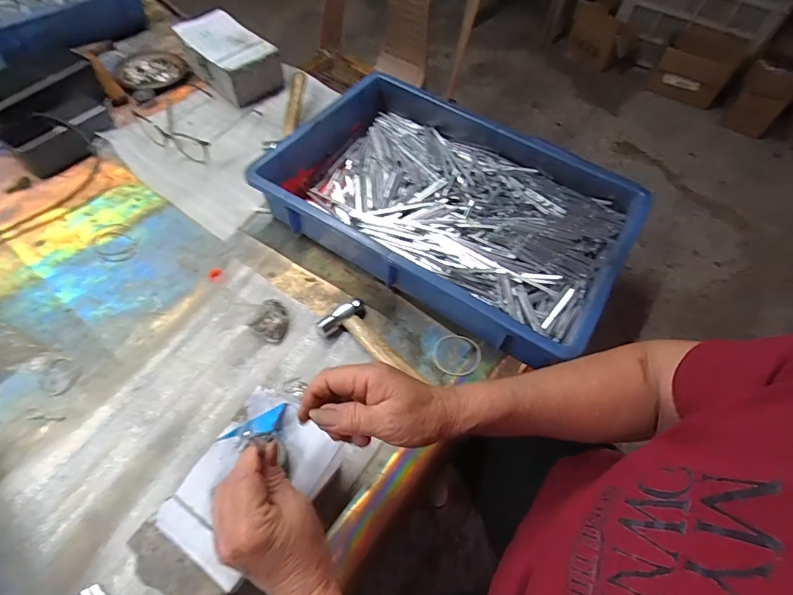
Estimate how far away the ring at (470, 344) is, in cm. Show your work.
Opposite edges: (431, 355), (481, 355)
Real size ≈ 5.8 cm
Apparent size = 481 − 431 = 50 px
Focal length ≈ 430 px
Depth = focal length × real size ÷ apparent size = 430 × 5.8 ÷ 50 = 49.9 cm
